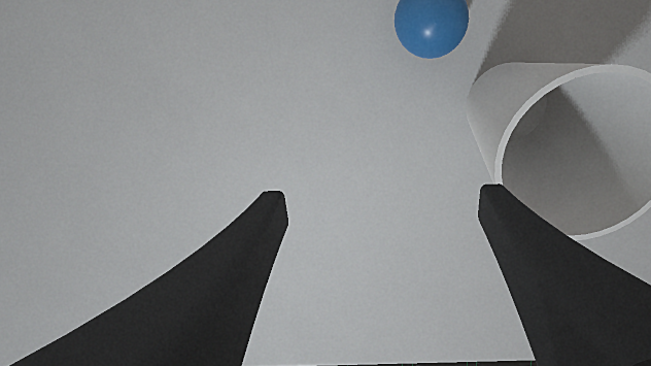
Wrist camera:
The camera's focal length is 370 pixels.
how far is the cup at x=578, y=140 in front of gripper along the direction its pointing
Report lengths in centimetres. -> 10.2 centimetres
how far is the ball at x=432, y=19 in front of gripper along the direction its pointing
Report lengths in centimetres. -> 10.6 centimetres
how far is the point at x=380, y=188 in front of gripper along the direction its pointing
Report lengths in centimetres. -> 14.3 centimetres
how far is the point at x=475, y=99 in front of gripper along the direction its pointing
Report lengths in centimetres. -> 12.0 centimetres
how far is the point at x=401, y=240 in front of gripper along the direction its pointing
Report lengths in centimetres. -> 14.1 centimetres
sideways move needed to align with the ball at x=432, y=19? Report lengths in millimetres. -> right: 28 millimetres
